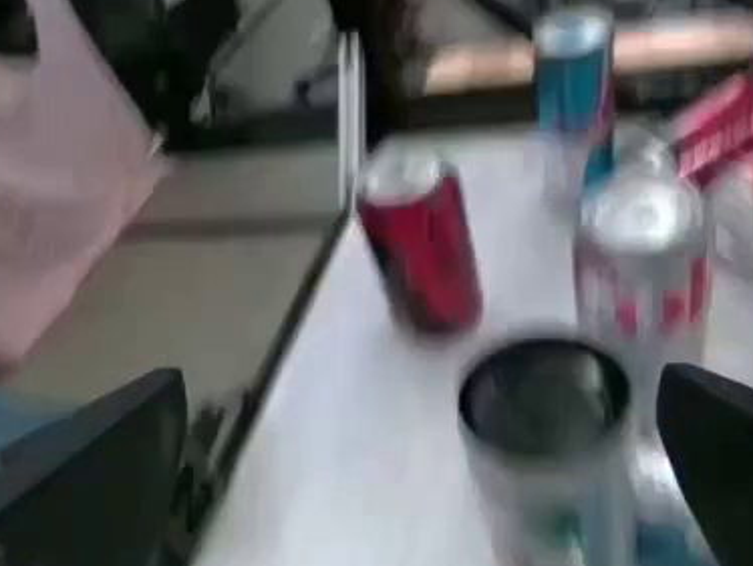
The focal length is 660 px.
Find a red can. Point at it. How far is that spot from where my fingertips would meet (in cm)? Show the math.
Where the fingertips would meet: at (424, 411), depth ≈ 10.9 cm
Red can: at (409, 200), depth ≈ 36.4 cm
Ahead = object depth − fingertip depth = 36.4 − 10.9 = 25.5 cm
Right of the fingertips ≈ 1.7 cm
Down from the fingertips ≈ -7.3 cm
Total distance = √(ahead² + right² + down²) = √(25.5² + 1.7² + (-7.3)²) = 26.6 cm
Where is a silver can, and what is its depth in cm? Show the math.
Pixel: (548, 387)
Opposite edges: (477, 490), (628, 487)
Span in pixels = √((628 − 477)² + (490 − 487)²) = 151 px
Real span ≈ 4.9 cm
Depth = focal length × real span ÷ span in pixels = 660 × 4.9 ÷ 151 = 21.4 cm
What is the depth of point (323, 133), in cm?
66.1
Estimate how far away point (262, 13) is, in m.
1.736
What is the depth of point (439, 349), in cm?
44.7
